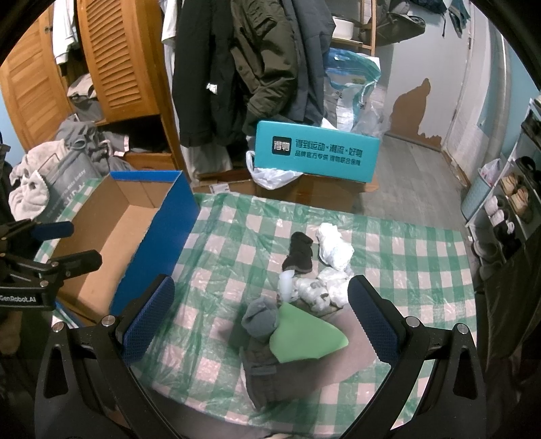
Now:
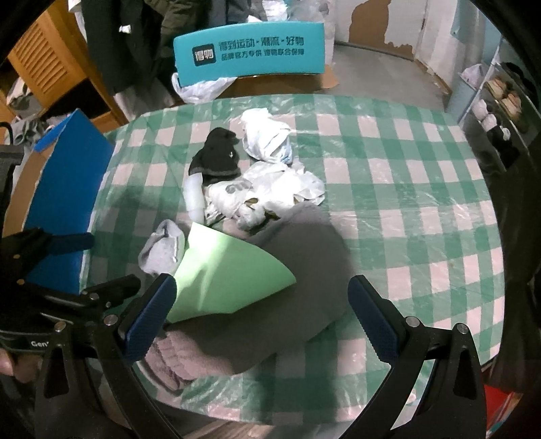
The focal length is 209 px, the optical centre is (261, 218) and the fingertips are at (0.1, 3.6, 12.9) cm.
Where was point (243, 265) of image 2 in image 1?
[324, 334]
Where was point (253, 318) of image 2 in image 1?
[320, 363]
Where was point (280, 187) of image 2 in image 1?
[343, 289]
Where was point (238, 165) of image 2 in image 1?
[312, 265]
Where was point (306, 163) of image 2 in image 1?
[355, 270]
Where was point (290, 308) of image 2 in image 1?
[341, 359]
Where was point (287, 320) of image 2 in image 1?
[339, 366]
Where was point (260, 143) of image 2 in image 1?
[335, 257]
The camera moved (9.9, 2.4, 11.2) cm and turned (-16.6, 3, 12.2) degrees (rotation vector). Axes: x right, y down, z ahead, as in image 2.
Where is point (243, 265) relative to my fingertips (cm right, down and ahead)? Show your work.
Match in image 1: (324, 334)
Lens distortion: too large to triangulate
Depth ≈ 14.3 cm
Right of the camera = (x − centre x) × depth / focal length = (243 − 261) × 14.3 / 209 = -1.2 cm
Down from the camera = (y − centre y) × depth / focal length = (265 − 218) × 14.3 / 209 = 3.2 cm
From the fingertips = (right, down, depth) − fingertips = (-1.2, 3.2, 14.3) − (0.1, 3.6, 12.9) = (-1.3, -0.4, 1.4) cm
If I closed now, would that point be between the fingertips? maybe
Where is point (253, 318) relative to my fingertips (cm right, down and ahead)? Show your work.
Match in image 1: (320, 363)
Lens distortion: too large to triangulate
Depth ≈ 13.5 cm
Right of the camera ≈ -0.6 cm
Down from the camera ≈ 7.0 cm
From the fingertips = (right, down, depth) − fingertips = (-0.6, 7.0, 13.5) − (0.1, 3.6, 12.9) = (-0.7, 3.4, 0.6) cm
If I closed now, would that point be between the fingertips? no
